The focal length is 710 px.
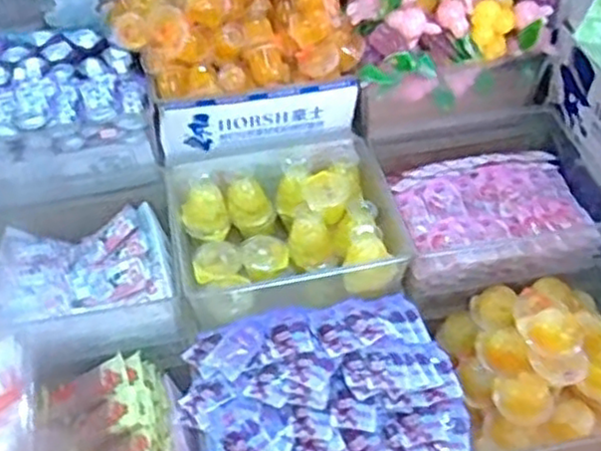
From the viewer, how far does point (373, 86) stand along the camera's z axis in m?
1.06

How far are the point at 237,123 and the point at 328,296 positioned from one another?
0.29m

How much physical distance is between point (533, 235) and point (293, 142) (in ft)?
1.22

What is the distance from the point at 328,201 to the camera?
1.01m

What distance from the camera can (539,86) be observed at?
3.798 ft

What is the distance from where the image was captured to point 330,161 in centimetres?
105.3

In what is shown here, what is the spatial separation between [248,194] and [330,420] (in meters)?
0.37

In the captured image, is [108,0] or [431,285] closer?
[431,285]

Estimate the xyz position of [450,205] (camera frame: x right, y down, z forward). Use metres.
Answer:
(0.220, -0.029, 1.060)

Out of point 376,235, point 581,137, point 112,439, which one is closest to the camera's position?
point 112,439

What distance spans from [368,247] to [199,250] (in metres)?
0.24

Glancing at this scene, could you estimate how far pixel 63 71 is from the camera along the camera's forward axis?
1045 millimetres

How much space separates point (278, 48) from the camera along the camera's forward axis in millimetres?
1020

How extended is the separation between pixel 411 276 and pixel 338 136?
243 mm

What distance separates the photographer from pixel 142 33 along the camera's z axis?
1.01 metres

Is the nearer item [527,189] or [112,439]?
[112,439]

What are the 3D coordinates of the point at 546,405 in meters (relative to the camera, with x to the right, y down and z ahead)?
(0.302, 0.221, 0.890)

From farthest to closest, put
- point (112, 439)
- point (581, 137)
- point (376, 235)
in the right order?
point (581, 137)
point (376, 235)
point (112, 439)

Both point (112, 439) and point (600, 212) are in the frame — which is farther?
point (600, 212)

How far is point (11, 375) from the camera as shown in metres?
0.81

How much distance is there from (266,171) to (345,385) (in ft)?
1.16

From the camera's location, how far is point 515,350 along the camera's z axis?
35.33 inches

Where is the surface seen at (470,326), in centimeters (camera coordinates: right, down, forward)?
(22.8, 13.5, 97.2)
